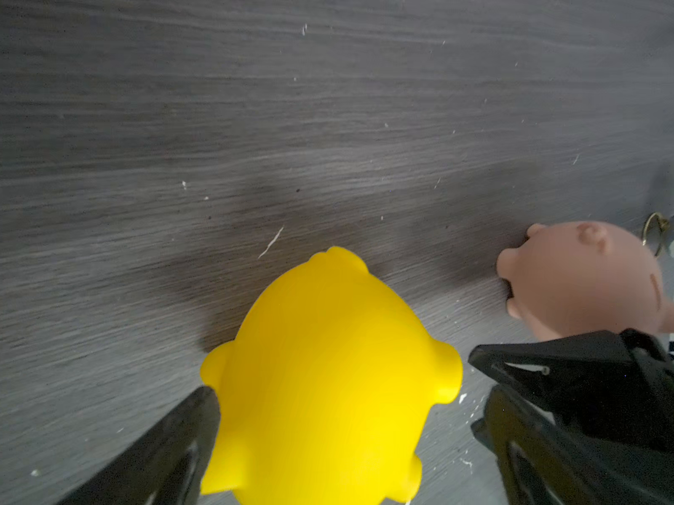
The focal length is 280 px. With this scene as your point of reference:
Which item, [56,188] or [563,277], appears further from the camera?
[563,277]

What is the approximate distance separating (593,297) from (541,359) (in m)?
0.100

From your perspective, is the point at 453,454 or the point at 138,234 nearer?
the point at 138,234

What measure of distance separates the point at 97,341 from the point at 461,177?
0.267 metres

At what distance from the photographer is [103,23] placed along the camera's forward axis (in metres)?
0.135

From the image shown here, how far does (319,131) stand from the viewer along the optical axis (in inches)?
7.23

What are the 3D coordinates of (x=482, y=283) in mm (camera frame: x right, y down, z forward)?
(140, 27, 268)

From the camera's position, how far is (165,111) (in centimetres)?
15.0

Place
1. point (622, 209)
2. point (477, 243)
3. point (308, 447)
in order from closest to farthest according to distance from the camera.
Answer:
point (308, 447) → point (477, 243) → point (622, 209)

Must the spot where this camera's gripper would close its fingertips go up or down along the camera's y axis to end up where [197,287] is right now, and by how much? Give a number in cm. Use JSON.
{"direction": "up", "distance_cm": 2.8}

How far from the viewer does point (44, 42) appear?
12.8 centimetres

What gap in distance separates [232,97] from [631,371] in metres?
0.255

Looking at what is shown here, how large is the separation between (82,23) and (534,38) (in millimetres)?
335

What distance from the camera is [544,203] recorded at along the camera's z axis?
29.0 cm

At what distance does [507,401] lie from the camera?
8.5 centimetres

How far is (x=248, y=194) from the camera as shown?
0.566 feet

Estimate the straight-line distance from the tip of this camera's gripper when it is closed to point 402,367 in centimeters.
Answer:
2.6

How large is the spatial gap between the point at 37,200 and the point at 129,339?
0.248 ft

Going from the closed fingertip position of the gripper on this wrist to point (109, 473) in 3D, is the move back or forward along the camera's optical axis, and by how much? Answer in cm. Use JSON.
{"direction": "back", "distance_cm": 3.2}

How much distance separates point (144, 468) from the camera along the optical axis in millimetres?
67

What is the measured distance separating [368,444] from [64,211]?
0.554 feet

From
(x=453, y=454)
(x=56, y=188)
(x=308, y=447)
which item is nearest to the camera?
(x=308, y=447)

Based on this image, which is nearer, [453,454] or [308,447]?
[308,447]

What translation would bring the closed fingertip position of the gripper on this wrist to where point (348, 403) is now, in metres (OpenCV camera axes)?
(0.001, 0.002, 0.004)

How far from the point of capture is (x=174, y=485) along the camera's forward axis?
0.083m

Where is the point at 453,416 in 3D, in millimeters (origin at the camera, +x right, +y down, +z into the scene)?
(115, 151, 279)

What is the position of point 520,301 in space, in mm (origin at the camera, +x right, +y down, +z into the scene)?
(169, 42, 256)
